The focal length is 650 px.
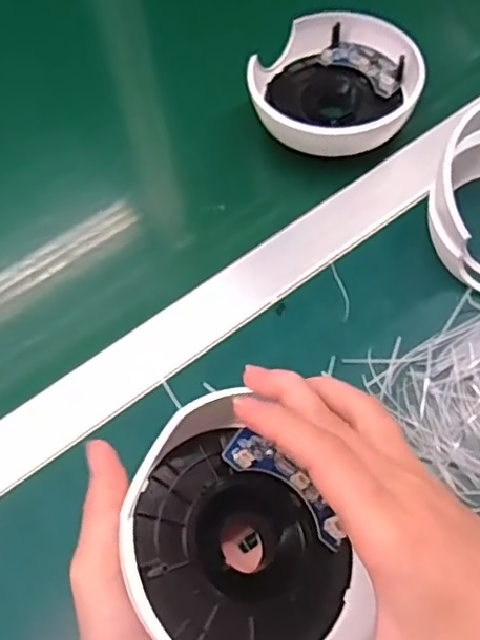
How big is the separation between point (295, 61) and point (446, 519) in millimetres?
390

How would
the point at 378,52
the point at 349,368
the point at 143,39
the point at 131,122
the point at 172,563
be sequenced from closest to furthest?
the point at 172,563 → the point at 349,368 → the point at 378,52 → the point at 143,39 → the point at 131,122

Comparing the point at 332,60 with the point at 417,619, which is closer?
the point at 417,619

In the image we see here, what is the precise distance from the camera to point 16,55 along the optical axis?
924 mm

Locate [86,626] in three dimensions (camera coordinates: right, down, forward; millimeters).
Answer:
(-56, 112, 226)

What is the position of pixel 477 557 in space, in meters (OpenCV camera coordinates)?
(0.080, 0.080, 0.210)

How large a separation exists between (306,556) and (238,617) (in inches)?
1.58

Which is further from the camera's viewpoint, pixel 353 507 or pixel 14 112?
pixel 14 112

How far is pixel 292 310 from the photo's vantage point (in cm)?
41.2

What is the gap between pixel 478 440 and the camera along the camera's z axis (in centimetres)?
36.2

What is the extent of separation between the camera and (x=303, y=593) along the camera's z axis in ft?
0.854

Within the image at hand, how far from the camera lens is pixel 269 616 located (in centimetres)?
25.0

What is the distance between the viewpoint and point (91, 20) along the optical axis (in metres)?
0.896

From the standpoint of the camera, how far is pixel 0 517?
1.153 feet

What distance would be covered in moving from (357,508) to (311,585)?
7.4 cm

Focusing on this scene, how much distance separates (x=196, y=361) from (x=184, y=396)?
23mm

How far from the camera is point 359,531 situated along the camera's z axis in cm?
20.8

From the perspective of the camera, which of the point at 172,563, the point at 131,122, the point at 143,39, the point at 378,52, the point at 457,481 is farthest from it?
the point at 131,122

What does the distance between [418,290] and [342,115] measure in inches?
6.20

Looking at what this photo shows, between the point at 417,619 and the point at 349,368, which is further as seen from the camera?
the point at 349,368

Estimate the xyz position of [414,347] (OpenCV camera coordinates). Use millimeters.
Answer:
(106, 18, 395)

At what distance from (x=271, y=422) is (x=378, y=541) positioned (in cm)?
5.4

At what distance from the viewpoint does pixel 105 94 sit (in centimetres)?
97.3
